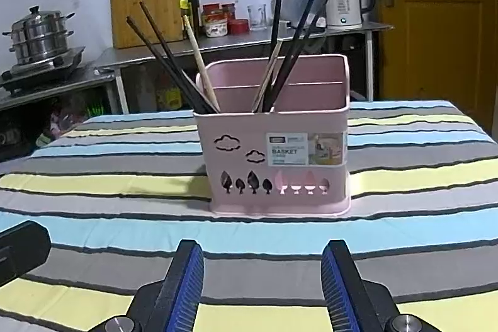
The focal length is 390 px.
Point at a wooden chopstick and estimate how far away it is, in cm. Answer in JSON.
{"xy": [211, 94], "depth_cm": 39.1}
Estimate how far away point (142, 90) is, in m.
1.62
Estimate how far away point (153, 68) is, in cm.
162.3
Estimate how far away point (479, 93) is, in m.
1.92
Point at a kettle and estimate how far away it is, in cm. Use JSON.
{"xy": [350, 0], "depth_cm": 141.1}
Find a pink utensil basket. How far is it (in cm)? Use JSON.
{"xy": [281, 162], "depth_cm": 36.5}
